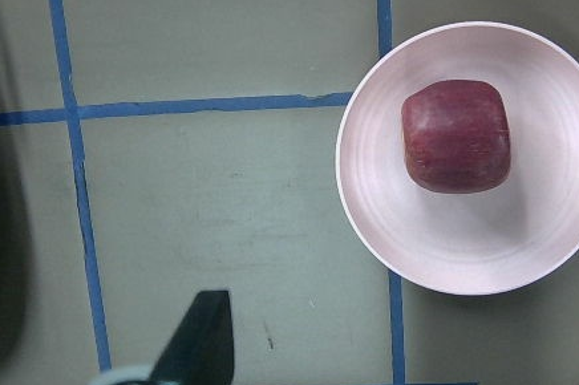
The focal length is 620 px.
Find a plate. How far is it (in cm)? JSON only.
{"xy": [492, 242], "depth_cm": 46.8}
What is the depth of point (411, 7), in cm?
44.7
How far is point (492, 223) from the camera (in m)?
0.467
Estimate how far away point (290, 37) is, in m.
0.454
